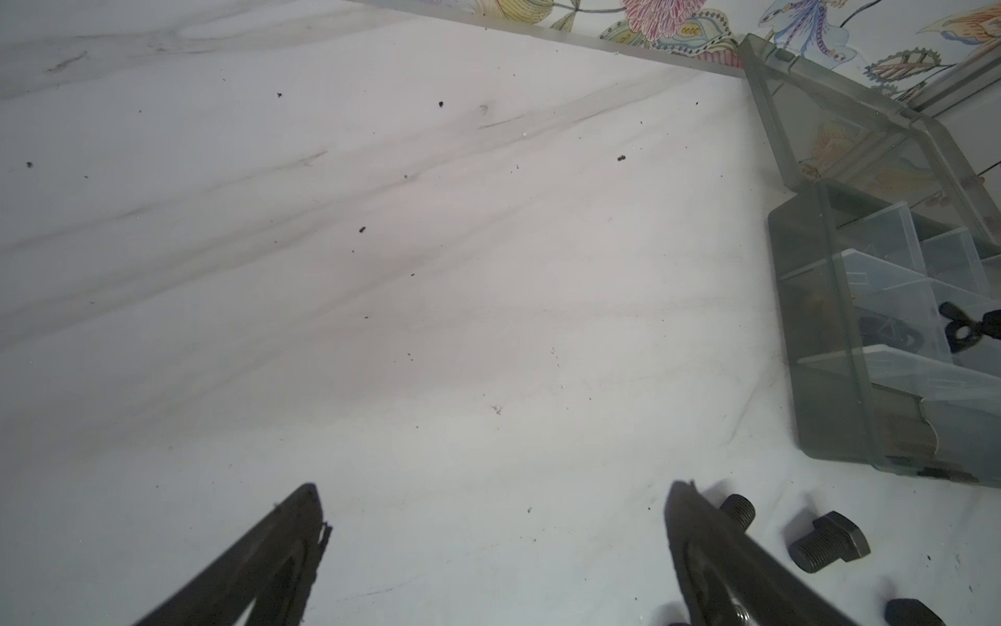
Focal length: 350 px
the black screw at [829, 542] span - 44 mm
